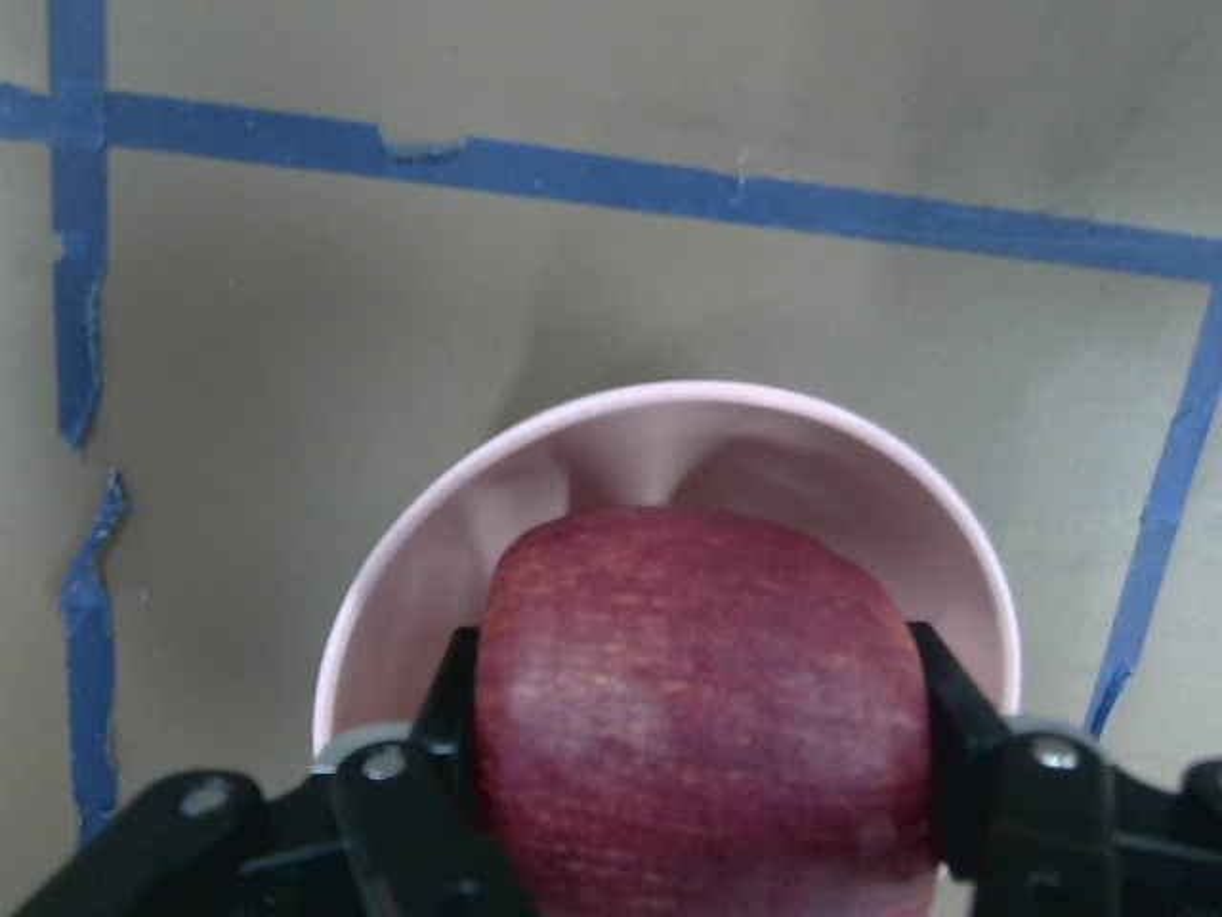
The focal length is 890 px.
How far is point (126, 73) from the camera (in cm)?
16.2
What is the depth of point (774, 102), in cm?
17.8
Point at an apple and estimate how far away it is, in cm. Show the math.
Location: (701, 715)
Edges: (476, 715), (927, 708)
Span in pixels = sqrt((927 - 476)^2 + (715 - 708)^2) = 451 px
Real span: about 6.4 cm
Distance = focal length * real span / span in pixels = 890 * 6.4 / 451 = 12.6 cm
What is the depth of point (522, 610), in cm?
13.5
